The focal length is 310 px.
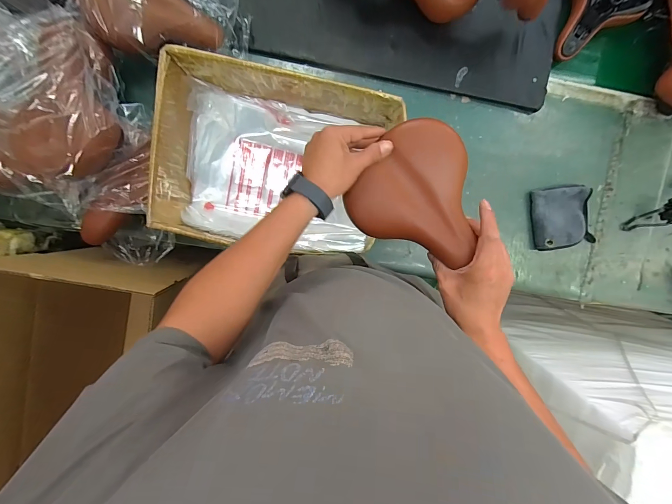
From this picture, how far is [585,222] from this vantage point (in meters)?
0.80

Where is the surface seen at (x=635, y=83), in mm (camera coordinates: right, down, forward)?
(843, -476, 884)

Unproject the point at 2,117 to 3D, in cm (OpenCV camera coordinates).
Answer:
(-58.8, -23.8, 55.3)

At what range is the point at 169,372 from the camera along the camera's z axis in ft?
0.94

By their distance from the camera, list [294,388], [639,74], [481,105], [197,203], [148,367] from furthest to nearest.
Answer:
[639,74] > [481,105] > [197,203] > [148,367] > [294,388]

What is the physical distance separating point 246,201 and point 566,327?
3.518 feet

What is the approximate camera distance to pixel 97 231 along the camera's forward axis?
2.034ft

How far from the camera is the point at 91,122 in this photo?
51.7 centimetres

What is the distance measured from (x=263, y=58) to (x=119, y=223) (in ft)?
1.59

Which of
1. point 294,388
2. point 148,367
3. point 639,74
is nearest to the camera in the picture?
point 294,388

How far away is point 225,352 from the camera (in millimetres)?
366

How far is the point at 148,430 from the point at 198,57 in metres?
0.54

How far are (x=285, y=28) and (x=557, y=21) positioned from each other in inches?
25.11

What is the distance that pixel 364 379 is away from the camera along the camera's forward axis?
0.756 feet

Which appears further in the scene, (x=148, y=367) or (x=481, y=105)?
(x=481, y=105)

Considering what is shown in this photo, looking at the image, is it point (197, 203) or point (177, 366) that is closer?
point (177, 366)

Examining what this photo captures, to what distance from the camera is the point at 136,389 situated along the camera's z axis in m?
0.26

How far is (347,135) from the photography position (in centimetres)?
42.1

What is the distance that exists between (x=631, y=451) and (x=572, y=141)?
695 mm

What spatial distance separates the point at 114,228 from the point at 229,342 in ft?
1.55

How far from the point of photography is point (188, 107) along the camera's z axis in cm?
60.0

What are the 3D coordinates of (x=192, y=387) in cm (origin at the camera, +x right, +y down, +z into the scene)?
(-12.9, 12.2, 28.2)
